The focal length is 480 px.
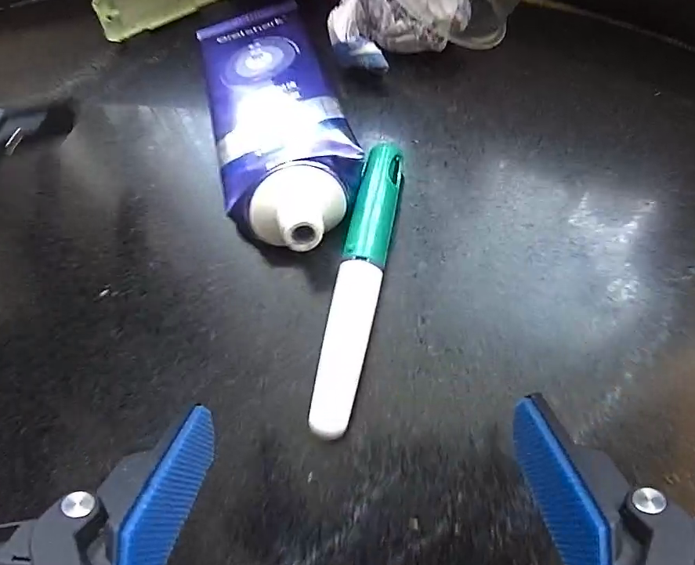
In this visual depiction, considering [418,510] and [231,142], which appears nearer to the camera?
[418,510]

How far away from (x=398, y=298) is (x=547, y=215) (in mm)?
62

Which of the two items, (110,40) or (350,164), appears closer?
(350,164)

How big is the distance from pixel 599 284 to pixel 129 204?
0.602 ft

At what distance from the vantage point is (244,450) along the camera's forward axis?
5.61 inches

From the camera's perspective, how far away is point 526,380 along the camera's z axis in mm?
140

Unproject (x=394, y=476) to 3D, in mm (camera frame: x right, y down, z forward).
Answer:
(14, 58, 135)

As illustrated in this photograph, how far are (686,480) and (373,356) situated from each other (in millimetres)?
115

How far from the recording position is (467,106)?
0.18 meters

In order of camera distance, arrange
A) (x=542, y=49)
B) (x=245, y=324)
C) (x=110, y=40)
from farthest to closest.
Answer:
(x=110, y=40)
(x=542, y=49)
(x=245, y=324)

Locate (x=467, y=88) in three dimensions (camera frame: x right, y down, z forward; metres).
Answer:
(0.050, -0.082, 0.186)

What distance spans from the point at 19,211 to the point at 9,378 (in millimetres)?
84

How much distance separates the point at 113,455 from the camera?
14.6cm

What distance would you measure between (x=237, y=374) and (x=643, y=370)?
134 millimetres

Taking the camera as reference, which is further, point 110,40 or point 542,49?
point 110,40

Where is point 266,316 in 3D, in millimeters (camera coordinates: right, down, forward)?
(-27, 11, 159)

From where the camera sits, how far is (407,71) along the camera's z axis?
0.19 metres

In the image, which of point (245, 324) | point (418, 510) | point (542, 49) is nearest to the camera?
point (418, 510)

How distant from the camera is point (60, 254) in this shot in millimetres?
181

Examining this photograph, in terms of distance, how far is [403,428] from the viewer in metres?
0.14

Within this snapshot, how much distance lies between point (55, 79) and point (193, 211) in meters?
0.16

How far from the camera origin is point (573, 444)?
0.09m

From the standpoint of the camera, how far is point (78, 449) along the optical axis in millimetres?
148
